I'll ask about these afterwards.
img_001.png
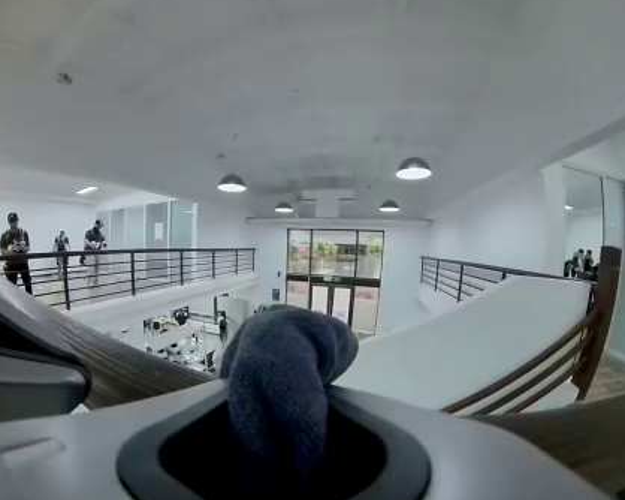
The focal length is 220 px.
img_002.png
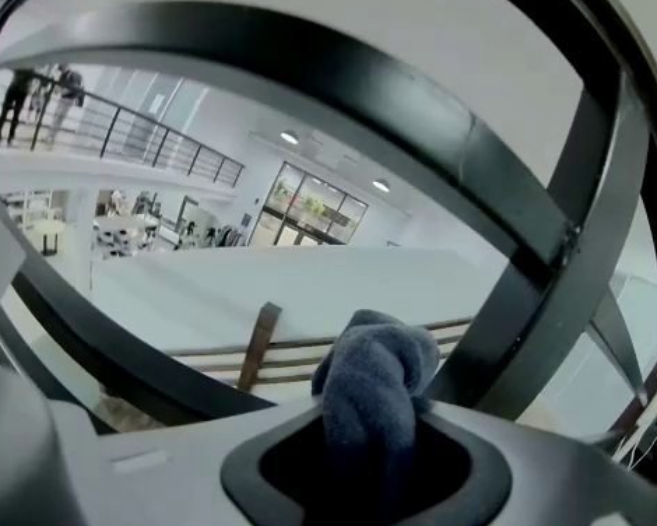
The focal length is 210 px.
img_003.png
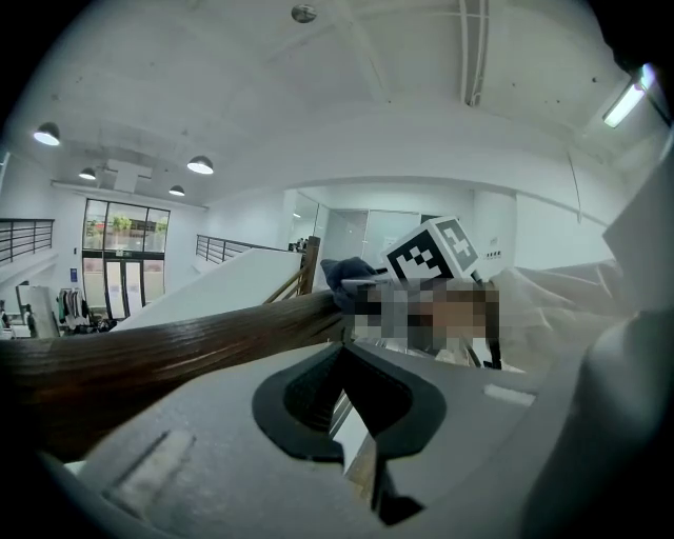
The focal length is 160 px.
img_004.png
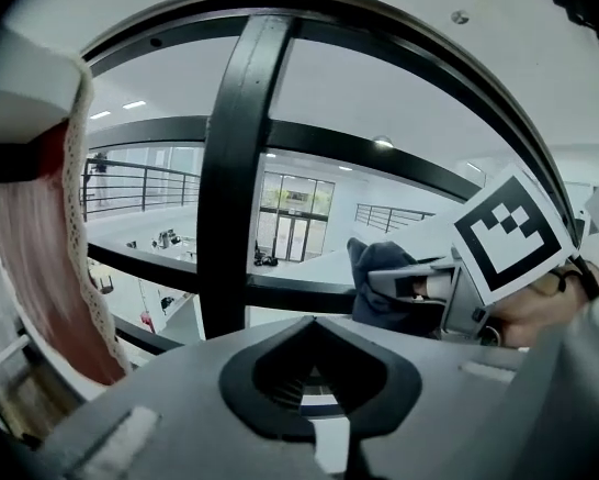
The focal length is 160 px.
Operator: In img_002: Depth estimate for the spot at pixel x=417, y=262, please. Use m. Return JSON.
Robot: {"value_m": 1.54}
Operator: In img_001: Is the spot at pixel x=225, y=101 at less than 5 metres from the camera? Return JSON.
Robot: {"value": true}
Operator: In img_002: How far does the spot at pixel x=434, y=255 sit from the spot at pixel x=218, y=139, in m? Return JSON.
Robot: {"value_m": 6.62}
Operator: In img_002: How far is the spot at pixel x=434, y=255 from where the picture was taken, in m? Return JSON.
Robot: {"value_m": 1.52}
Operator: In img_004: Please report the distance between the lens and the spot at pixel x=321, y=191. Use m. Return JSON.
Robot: {"value_m": 7.70}
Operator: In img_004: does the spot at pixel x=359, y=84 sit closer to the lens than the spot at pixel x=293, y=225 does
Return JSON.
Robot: {"value": true}
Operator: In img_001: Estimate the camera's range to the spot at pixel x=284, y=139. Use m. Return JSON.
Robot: {"value_m": 4.41}
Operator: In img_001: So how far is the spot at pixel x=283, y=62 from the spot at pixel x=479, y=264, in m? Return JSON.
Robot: {"value_m": 4.33}
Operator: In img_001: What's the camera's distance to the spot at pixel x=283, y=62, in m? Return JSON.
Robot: {"value_m": 2.58}
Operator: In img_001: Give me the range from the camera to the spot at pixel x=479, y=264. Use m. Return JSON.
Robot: {"value_m": 3.57}
